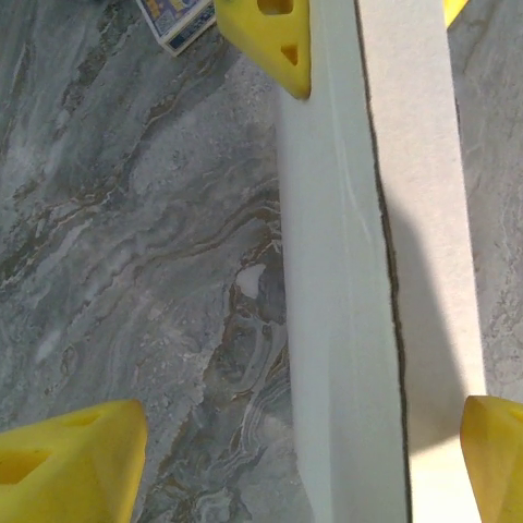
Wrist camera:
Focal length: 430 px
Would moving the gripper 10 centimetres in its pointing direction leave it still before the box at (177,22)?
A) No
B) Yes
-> B) Yes
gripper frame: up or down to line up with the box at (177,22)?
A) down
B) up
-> B) up
